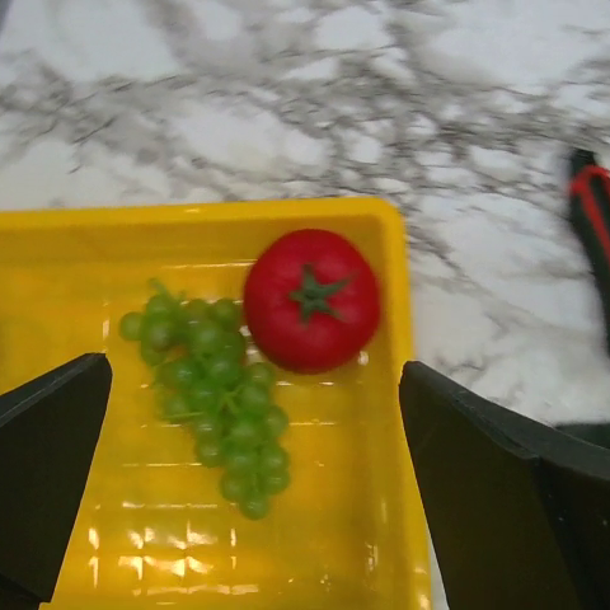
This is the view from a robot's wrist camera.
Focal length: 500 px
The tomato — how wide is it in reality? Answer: 2.9 inches
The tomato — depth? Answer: 10.3 inches
